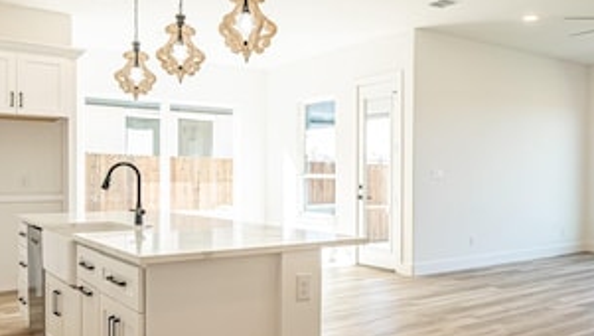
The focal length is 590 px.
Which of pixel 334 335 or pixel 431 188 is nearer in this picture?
pixel 334 335

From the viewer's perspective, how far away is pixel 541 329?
4322mm

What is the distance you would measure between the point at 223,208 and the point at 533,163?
186 inches

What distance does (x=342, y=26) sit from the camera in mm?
6751

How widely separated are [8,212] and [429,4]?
4.65 metres

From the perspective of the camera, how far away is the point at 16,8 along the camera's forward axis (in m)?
6.25

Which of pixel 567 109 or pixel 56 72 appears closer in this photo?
pixel 56 72

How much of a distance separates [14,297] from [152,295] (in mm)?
4208

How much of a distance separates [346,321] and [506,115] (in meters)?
4.16

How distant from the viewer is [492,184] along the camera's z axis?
745 cm

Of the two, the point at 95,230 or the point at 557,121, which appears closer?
the point at 95,230

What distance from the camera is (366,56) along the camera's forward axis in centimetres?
751

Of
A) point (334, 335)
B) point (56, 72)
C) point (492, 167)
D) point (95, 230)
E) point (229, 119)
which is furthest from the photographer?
point (229, 119)

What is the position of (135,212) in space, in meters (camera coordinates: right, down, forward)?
(-1.07, 0.30, 4.20)

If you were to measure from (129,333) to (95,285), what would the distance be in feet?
1.70

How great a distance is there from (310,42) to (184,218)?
396cm

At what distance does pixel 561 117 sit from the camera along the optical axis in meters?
8.28

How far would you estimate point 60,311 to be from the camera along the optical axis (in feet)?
12.2

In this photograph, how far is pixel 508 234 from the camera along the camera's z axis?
7600 mm

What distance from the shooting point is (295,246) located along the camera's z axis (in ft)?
8.65

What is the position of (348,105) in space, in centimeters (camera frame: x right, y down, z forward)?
(71, -82, 782)

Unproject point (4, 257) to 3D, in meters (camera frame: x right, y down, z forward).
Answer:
(-2.84, 0.89, 6.28)

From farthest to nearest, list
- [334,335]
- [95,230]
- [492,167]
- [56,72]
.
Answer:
[492,167]
[56,72]
[334,335]
[95,230]
